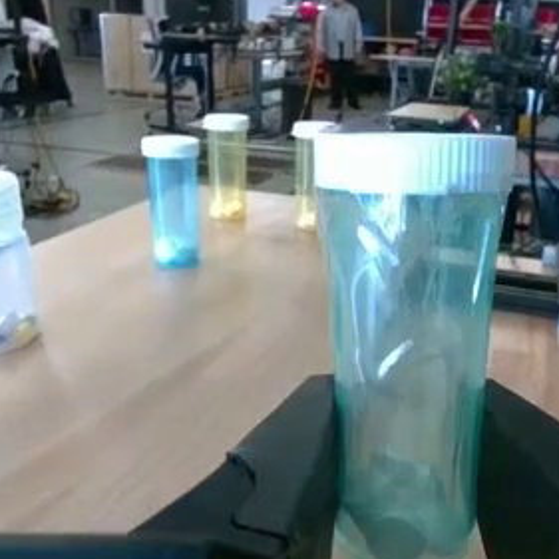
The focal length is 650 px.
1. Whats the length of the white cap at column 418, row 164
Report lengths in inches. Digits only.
1.0
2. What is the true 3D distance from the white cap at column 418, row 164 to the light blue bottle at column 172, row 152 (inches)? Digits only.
9.9
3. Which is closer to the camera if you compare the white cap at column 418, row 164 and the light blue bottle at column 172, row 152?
white cap
